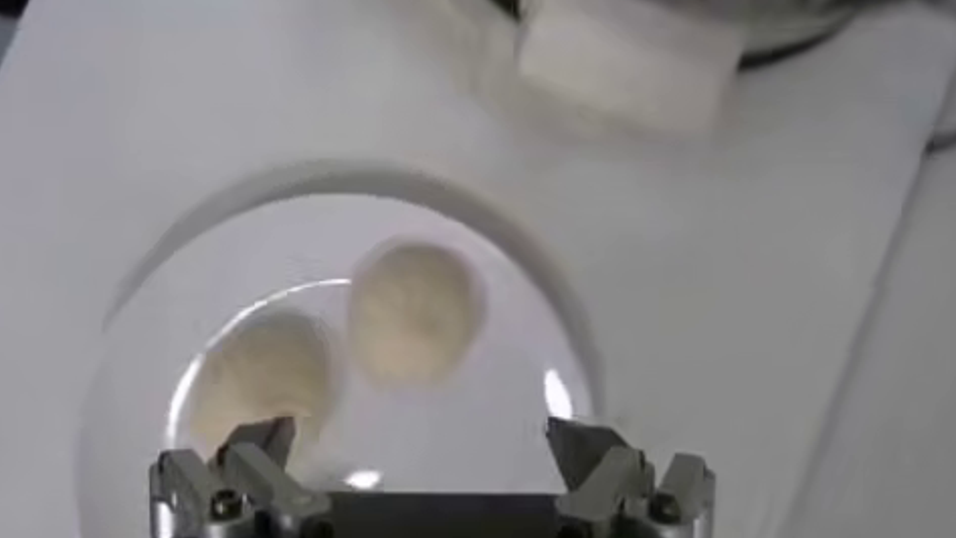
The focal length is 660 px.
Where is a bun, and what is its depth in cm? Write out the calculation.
Location: (417, 308)
Opposite edges: (416, 241), (416, 385)
Size in the image = 385 − 241 = 144 px
Real size ≈ 8.4 cm
Distance from the camera = focal length × real size / size in the image = 660 × 8.4 / 144 = 38.5 cm
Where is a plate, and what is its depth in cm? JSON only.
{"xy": [142, 385], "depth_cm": 37.0}
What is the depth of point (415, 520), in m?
0.15
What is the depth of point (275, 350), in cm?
37.9
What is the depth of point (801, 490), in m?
0.42
